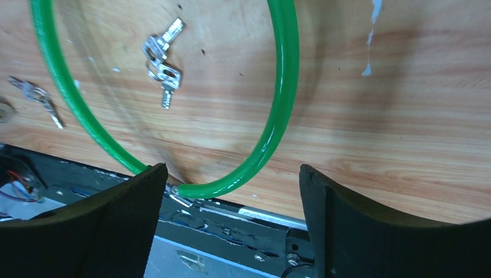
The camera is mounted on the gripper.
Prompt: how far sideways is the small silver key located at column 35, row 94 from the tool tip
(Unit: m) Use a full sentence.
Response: Taken left-right from the claw, the small silver key located at column 35, row 94 is located 0.220 metres to the left.

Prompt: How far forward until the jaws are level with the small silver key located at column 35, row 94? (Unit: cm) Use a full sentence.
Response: Counting only the direction the gripper points, the small silver key located at column 35, row 94 is ahead of the jaw tips by 12.6 centimetres.

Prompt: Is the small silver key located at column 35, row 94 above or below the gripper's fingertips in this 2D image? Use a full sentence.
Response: In the 2D image, the small silver key located at column 35, row 94 is above the gripper's fingertips.

